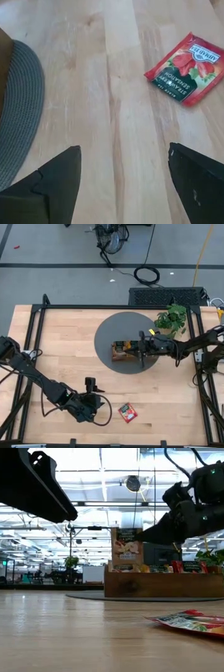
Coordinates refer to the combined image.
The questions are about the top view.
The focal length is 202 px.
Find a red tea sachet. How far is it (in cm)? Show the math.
Pixel: (191, 67)
Opposite edges: (166, 93), (215, 45)
Apparent span = sqrt((215 - 166)**2 + (93 - 45)**2) = 69 px
Physical span ~ 7.4 cm
Depth = focal length * physical span / apparent span = 202 * 7.4 / 69 = 21.7 cm
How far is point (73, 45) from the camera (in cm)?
31.1
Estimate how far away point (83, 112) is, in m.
0.25
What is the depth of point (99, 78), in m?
0.26
